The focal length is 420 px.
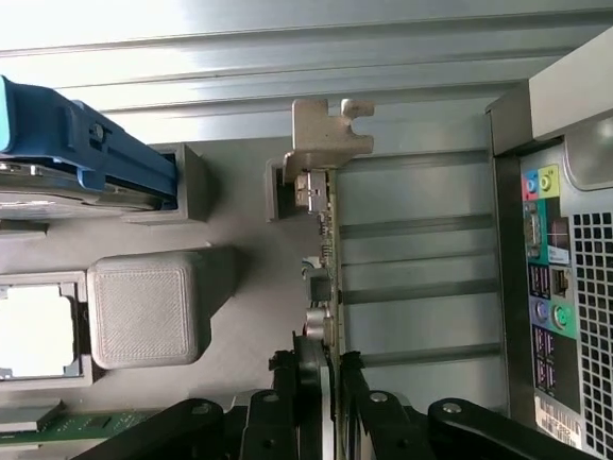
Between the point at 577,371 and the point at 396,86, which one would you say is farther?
the point at 396,86

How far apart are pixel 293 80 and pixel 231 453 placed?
212 mm

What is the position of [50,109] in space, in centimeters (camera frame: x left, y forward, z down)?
(5.8, 9.4, -2.7)

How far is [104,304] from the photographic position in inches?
4.11

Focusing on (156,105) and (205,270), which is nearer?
(205,270)

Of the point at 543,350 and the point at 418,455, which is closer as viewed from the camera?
the point at 418,455

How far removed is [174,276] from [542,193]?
198 mm

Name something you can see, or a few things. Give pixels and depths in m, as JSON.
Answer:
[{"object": "dotted grille", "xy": [608, 300], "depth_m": 0.180}, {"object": "pale silver bracket", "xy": [325, 139], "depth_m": 0.130}]

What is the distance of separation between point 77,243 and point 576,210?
0.868ft

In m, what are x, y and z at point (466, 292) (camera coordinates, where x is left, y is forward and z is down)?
(-0.097, 0.255, 0.038)

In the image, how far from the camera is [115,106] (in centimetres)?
25.0

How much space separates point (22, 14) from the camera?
248 millimetres

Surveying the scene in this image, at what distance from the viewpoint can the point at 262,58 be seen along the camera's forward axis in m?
0.252

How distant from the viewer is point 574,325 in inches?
7.97

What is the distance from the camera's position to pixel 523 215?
0.237m

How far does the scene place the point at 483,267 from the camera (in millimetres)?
255

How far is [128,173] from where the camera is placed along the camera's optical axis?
0.147m

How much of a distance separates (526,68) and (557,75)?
0.087 meters
